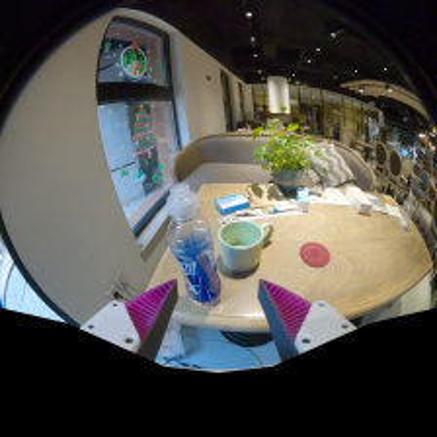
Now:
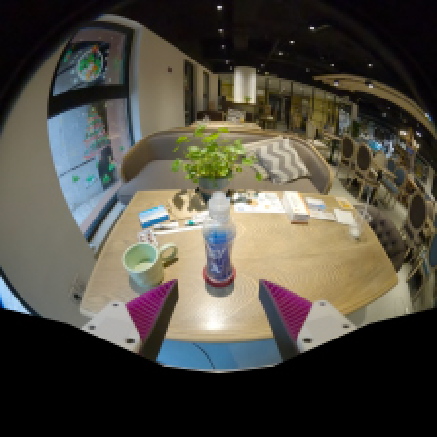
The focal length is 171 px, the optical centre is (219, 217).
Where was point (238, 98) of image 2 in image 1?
[274, 108]
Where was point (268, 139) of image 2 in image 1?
[315, 144]
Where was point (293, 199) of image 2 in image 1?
[357, 193]
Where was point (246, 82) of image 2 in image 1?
[280, 92]
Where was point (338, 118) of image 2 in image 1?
[367, 125]
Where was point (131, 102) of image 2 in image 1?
[177, 105]
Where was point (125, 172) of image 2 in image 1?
[178, 172]
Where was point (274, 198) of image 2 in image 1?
[338, 193]
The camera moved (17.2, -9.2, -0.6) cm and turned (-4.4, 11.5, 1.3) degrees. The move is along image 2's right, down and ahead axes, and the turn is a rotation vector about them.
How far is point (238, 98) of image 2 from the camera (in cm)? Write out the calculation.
In image 1: (274, 108)
Lens distortion: too large to triangulate
Depth ≈ 424.0 cm
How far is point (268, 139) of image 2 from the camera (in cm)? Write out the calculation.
In image 1: (315, 144)
Lens distortion: too large to triangulate
Depth ≈ 145.1 cm
